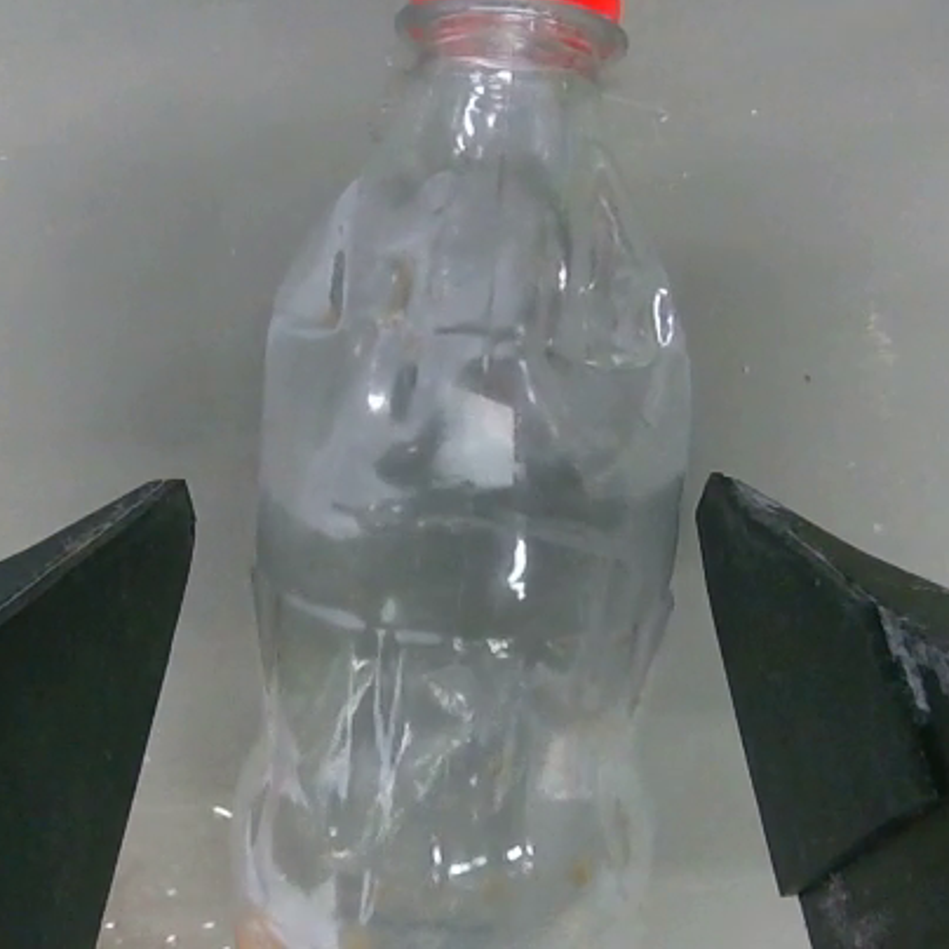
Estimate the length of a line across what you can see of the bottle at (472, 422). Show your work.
True size ≈ 6.3 cm
Opposite edges: (265, 409), (689, 436)
Size in the image = √((689 − 265)² + (436 − 409)²) = 425 px
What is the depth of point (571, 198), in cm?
12.6
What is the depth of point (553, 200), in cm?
12.4
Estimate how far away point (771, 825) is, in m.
0.12
